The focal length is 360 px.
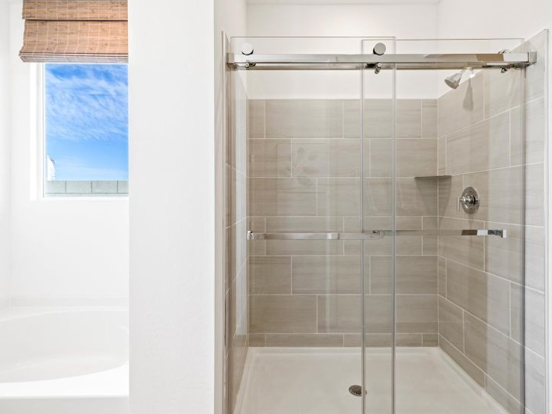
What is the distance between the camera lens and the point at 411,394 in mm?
1468

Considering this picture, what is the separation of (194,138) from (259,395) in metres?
1.07

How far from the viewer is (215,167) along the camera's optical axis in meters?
1.24

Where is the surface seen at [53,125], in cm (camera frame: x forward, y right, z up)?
(237, -143, 52)

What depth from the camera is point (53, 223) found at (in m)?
2.26

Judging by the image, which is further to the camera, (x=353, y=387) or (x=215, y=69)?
(x=353, y=387)

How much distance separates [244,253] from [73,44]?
5.64 ft

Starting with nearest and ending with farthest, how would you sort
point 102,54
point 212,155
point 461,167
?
point 212,155
point 461,167
point 102,54

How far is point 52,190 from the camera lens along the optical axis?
7.71 feet

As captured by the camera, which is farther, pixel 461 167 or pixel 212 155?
pixel 461 167

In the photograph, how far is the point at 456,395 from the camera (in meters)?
1.47

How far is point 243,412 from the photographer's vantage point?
4.86ft

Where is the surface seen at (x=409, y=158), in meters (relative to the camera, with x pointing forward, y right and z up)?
(1.45, 0.54, 0.19)

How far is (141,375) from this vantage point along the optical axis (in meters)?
1.27

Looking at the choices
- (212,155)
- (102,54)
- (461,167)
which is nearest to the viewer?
(212,155)

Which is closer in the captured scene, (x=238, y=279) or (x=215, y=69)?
(x=215, y=69)

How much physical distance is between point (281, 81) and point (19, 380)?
2.14 meters

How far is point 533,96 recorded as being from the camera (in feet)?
4.73

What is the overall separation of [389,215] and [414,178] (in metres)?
0.18

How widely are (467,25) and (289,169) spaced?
1398 millimetres

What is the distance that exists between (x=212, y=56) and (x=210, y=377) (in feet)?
3.59

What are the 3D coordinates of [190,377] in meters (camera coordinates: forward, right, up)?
(1.26, -0.30, -0.59)

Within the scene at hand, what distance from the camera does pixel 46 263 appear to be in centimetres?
227
